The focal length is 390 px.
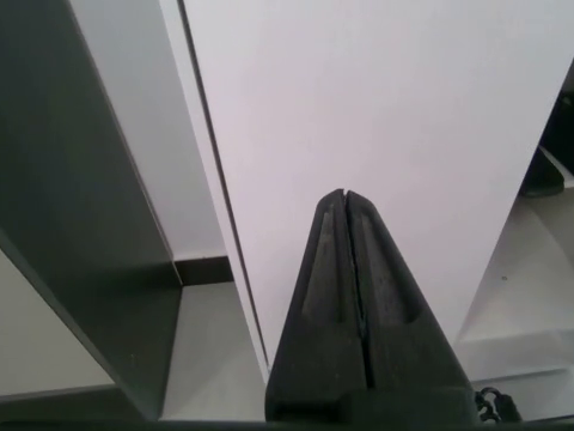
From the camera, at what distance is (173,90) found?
0.550 meters

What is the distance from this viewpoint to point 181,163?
62.8 cm

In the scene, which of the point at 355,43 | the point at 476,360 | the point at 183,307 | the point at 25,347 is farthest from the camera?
the point at 183,307

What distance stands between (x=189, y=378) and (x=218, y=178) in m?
0.475

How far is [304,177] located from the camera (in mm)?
311

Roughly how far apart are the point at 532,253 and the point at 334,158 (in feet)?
1.590

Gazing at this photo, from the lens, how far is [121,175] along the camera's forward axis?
57.5 cm

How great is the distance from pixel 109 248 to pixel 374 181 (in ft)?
1.225

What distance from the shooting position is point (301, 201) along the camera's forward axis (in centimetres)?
32.7

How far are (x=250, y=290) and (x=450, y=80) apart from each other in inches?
10.72

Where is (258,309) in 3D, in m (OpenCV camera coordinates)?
(-0.030, 0.103, 0.428)

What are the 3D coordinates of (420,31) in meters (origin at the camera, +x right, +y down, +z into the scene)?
(0.083, -0.115, 0.239)

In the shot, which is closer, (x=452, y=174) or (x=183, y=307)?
(x=452, y=174)

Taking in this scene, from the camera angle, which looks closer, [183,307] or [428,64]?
[428,64]

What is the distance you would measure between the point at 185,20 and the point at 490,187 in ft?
0.873

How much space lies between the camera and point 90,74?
1.681ft

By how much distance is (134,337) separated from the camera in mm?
564

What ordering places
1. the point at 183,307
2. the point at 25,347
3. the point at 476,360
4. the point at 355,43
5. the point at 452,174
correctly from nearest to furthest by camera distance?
the point at 355,43
the point at 452,174
the point at 25,347
the point at 476,360
the point at 183,307

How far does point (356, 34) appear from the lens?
23.9 centimetres

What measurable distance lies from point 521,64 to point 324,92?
0.135 m

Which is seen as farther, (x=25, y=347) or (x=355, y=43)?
(x=25, y=347)

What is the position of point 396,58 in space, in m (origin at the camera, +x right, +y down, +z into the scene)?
(0.071, -0.102, 0.250)

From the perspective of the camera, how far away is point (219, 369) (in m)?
0.668
